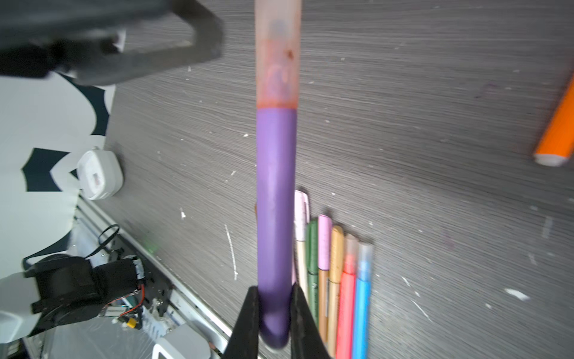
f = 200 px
Prompt: Give me the range from the camera to the purple pen at pixel (x=276, y=202). (Unit: m) Digits only.
Response: 0.071

Prompt: I'd like to know which is nearer the camera: the point at (x=173, y=270) or the pinkish translucent cap at pixel (x=278, y=52).
Response: pinkish translucent cap at pixel (x=278, y=52)

Prompt: depth from camera for the point at (x=56, y=291)
(Unit: m) Digits only.
Response: 0.274

Prompt: Does the point at (x=428, y=18) lie beyond 0.4 m of the camera? Return a boolean.
Response: false

